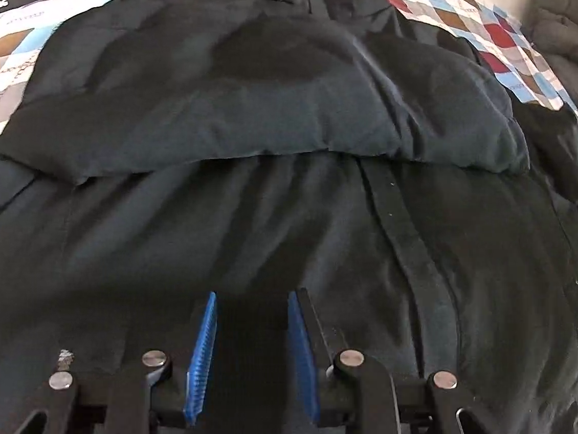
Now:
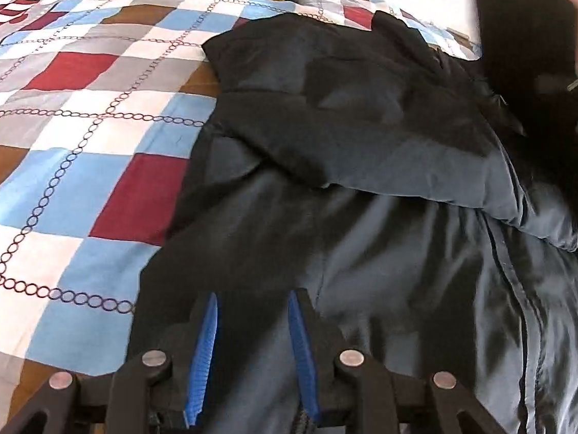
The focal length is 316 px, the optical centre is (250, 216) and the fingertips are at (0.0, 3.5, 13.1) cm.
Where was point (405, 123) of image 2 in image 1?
[209, 72]
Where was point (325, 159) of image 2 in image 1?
[66, 154]
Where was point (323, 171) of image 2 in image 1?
[66, 167]
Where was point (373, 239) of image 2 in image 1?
[134, 229]
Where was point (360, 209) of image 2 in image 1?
[121, 197]
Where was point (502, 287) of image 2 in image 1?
[377, 253]
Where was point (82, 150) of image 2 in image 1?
out of view
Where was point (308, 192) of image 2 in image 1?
[70, 192]
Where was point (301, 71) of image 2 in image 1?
[92, 60]
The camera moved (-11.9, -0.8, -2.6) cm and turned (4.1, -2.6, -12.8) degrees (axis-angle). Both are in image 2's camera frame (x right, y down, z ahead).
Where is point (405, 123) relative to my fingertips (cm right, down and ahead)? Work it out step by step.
Match in image 1: (209, 72)
Lens distortion: too large to triangulate
Depth by eye ≈ 21.1 cm
Right of the camera ≈ 11.7 cm
Down from the camera ≈ -7.0 cm
Offset = (right, down, depth) − fingertips = (11.7, -7.0, 21.1) − (0.0, 3.5, 13.1) = (11.7, -10.5, 8.0) cm
Between the fingers? no
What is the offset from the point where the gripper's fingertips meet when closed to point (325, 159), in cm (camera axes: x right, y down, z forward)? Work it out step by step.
Match in image 1: (66, 154)
Lens distortion: too large to triangulate
Depth by eye ≈ 17.3 cm
Right of the camera ≈ 4.3 cm
Down from the camera ≈ -3.2 cm
Offset = (right, down, depth) − fingertips = (4.3, -3.2, 17.3) − (0.0, 3.5, 13.1) = (4.3, -6.7, 4.2) cm
Between the fingers? no
